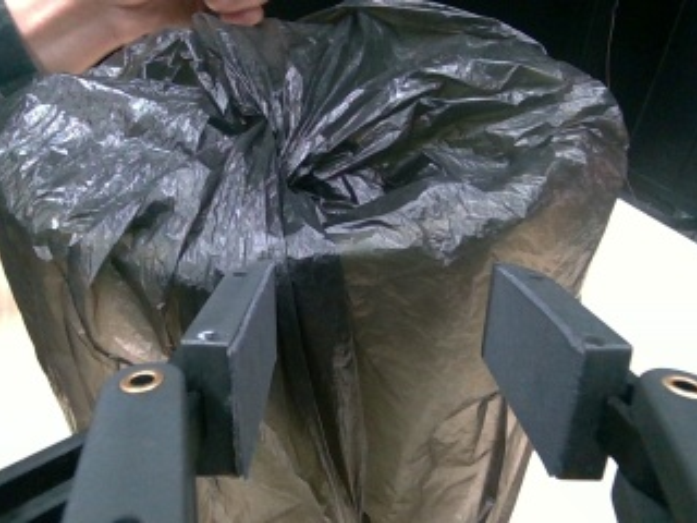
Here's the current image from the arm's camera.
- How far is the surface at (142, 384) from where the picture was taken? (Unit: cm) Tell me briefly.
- Roughly 6.5 centimeters.
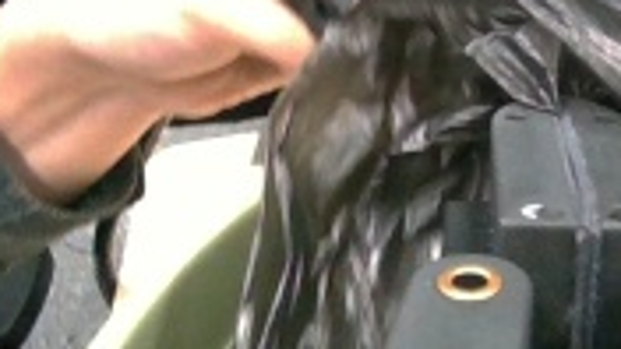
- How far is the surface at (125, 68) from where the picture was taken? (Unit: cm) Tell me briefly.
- Roughly 25.1 centimeters.
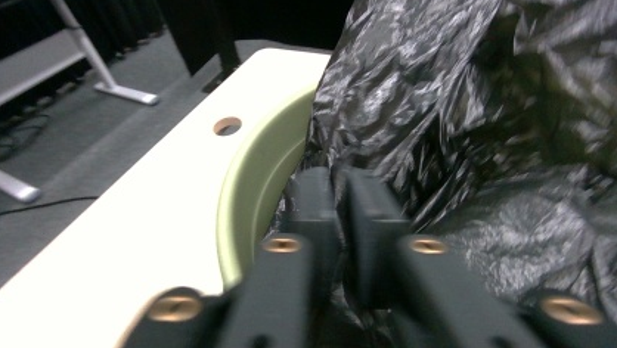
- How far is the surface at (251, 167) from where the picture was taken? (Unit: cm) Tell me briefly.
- Roughly 17.7 centimeters.
